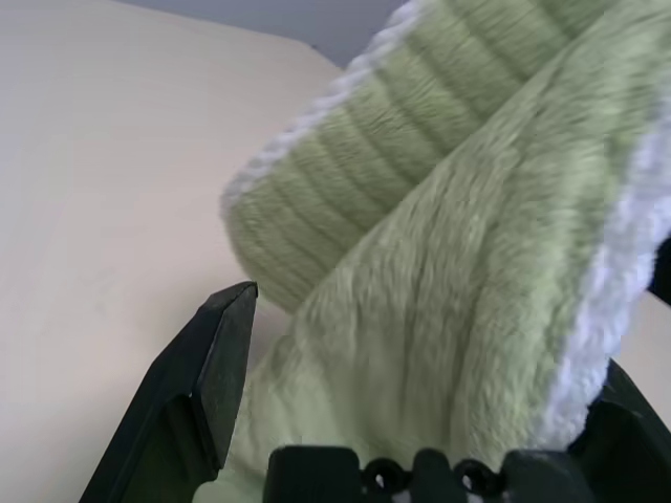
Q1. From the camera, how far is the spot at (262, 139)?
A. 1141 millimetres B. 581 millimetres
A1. B

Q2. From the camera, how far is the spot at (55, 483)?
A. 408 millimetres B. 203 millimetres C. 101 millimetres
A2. B

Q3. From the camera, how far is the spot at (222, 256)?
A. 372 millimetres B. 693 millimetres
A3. A

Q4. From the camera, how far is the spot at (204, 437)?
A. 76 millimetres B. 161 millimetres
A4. A

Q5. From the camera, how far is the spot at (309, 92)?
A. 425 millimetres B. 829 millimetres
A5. B

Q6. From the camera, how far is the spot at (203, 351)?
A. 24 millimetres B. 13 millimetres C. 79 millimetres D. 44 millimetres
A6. C

